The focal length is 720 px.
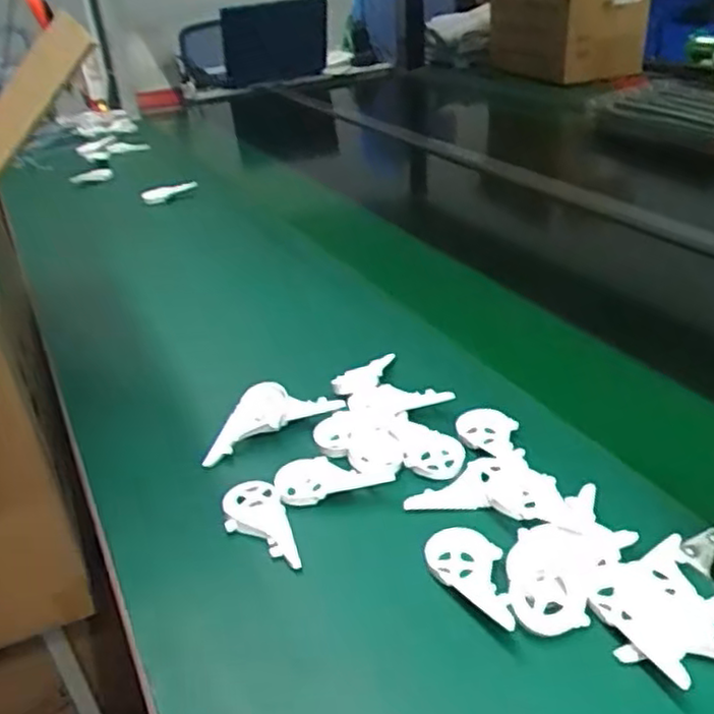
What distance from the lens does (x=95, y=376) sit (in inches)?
41.05

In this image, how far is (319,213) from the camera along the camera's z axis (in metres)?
1.368

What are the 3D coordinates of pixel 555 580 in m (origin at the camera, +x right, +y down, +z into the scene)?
(0.126, 0.141, 0.454)

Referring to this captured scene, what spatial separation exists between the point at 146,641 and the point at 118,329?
637 millimetres

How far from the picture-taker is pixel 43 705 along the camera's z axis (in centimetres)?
94.4

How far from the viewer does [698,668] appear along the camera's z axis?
0.408 metres

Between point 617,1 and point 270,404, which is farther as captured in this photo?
point 617,1

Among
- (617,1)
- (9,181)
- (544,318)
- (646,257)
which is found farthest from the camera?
(646,257)

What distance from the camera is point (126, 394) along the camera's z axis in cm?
100.6

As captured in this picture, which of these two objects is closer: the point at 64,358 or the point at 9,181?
the point at 64,358

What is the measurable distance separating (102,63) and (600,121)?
1080 mm

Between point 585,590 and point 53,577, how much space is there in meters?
0.541

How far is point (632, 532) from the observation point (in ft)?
1.609

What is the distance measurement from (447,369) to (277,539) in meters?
0.425

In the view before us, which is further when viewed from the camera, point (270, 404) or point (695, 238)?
point (695, 238)

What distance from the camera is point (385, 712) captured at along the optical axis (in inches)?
16.64

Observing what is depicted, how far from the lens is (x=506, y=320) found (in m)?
1.152

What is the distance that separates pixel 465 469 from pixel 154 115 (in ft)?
5.004

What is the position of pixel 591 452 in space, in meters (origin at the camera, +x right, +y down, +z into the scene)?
(0.185, 0.075, 0.567)

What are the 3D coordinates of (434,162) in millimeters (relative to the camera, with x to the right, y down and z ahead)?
(205, -512, 1886)

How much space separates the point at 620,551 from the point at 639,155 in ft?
3.789

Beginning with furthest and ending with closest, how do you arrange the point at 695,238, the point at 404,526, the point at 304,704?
the point at 695,238
the point at 404,526
the point at 304,704

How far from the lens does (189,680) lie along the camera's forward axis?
43.9 centimetres
